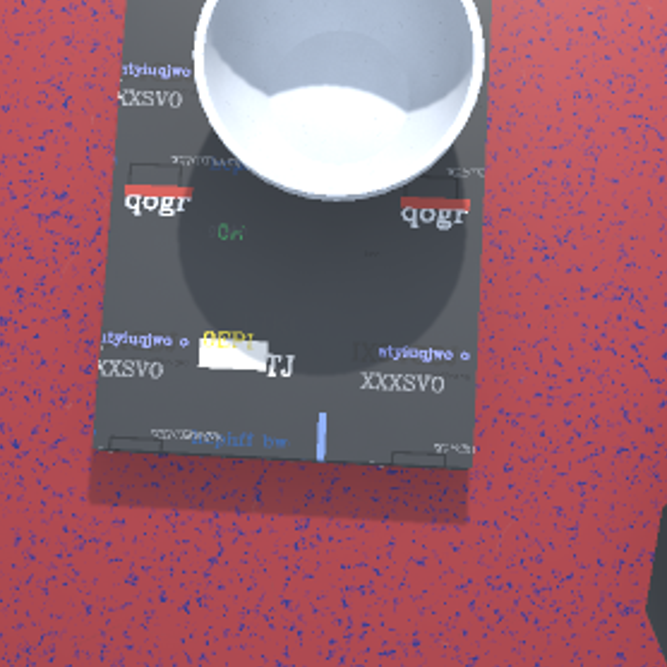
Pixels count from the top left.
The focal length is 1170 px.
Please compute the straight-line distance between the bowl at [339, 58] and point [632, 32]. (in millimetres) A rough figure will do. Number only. 104
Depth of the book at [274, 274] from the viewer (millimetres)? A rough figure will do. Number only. 389
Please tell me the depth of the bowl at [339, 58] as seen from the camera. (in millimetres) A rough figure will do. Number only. 398
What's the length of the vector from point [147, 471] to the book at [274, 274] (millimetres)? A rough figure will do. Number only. 78
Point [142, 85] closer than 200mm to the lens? No
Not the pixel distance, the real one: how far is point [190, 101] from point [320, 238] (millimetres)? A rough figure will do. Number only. 64
